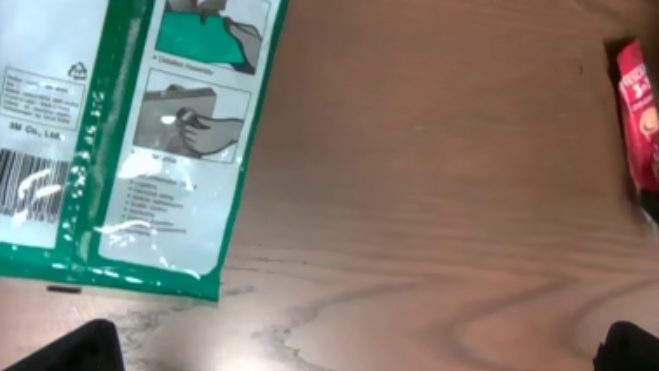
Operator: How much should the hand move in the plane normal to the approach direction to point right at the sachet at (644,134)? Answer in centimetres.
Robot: 18.9 cm right, 8.0 cm down
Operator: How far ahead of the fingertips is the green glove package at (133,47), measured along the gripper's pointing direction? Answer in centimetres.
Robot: 19.2 cm
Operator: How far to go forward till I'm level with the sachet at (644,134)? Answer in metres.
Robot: 0.266 m
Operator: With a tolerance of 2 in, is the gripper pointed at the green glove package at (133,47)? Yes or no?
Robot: No
